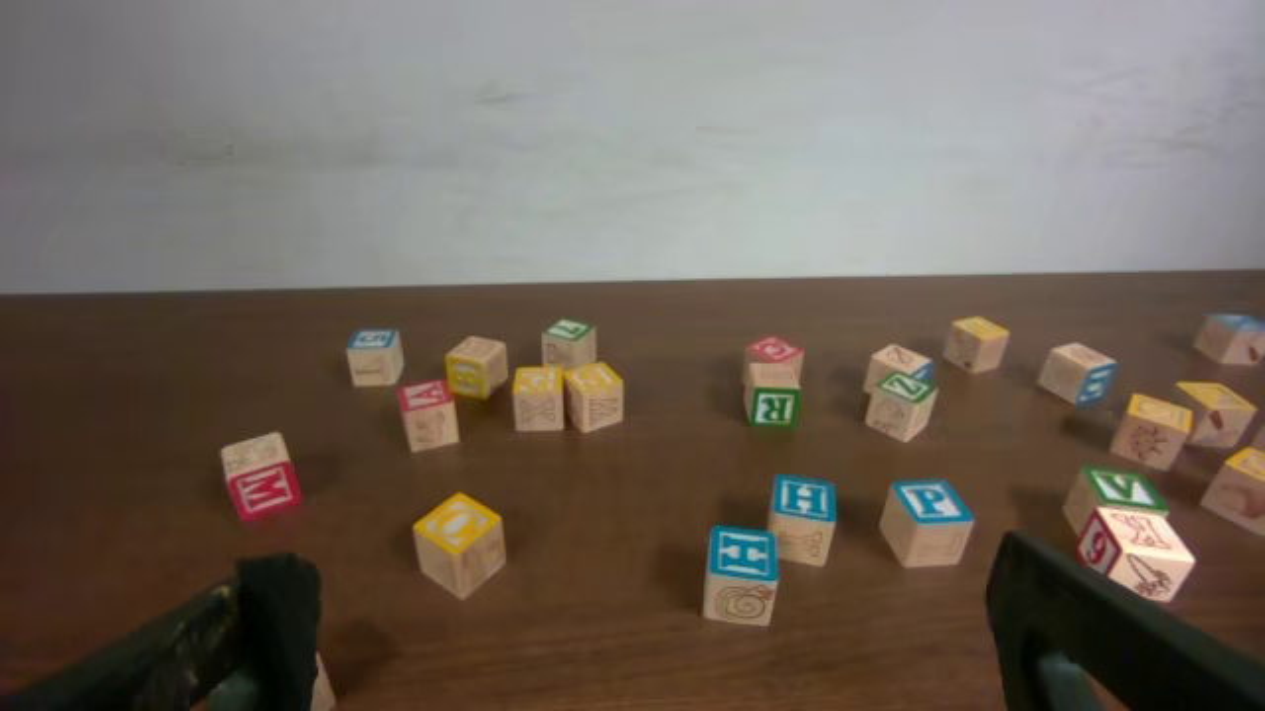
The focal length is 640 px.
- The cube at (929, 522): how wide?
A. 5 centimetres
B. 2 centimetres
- A. 5 centimetres
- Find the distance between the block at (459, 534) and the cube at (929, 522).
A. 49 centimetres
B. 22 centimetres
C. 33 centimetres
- B. 22 centimetres
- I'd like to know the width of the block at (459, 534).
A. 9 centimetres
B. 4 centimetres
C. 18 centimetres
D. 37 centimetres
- B. 4 centimetres
